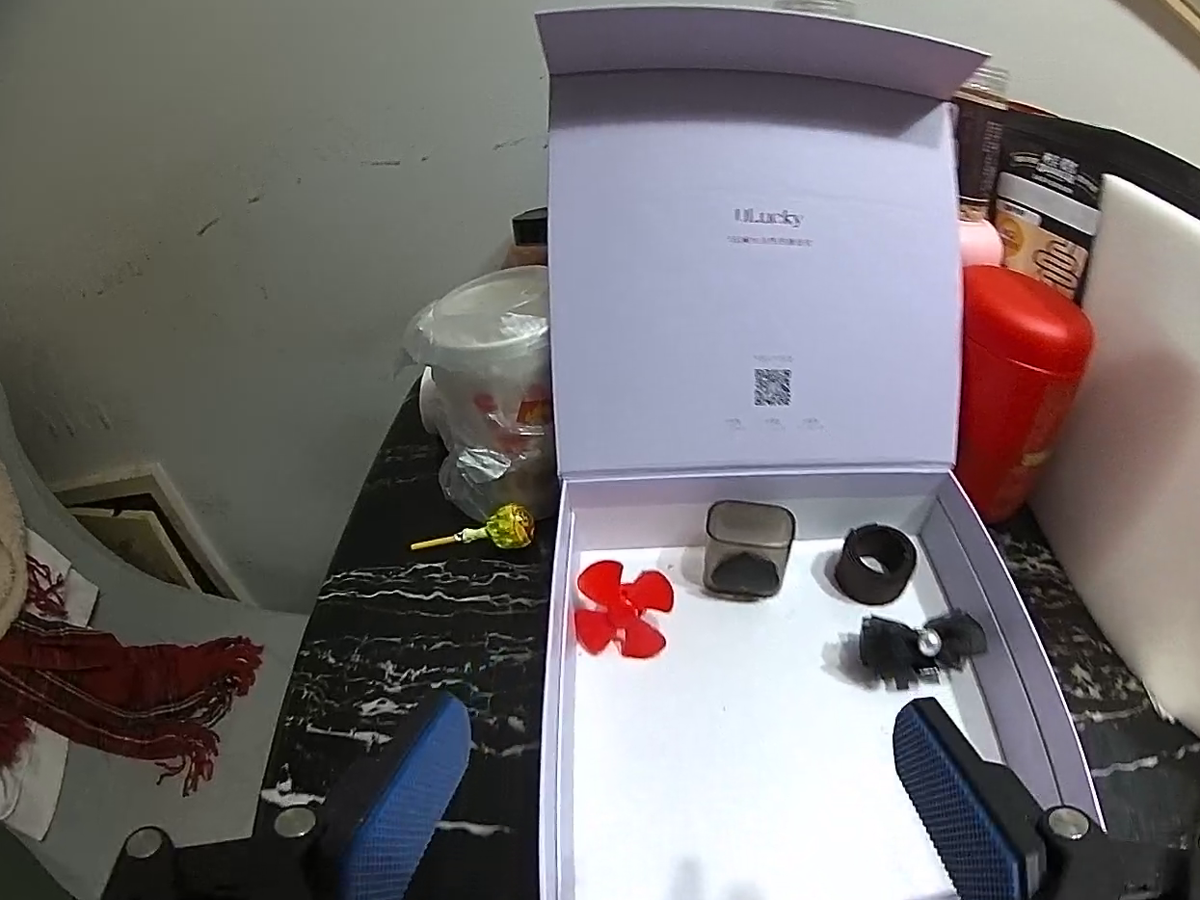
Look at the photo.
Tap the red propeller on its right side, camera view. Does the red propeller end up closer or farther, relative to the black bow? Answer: Farther.
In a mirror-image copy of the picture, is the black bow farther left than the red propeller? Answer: Yes.
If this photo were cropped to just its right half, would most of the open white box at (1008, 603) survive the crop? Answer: Yes.
